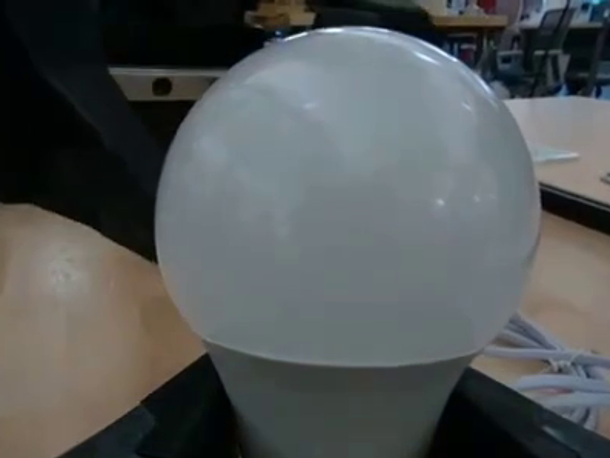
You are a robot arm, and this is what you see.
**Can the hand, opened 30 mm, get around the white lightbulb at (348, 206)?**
no

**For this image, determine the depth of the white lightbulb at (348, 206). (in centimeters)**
6.4

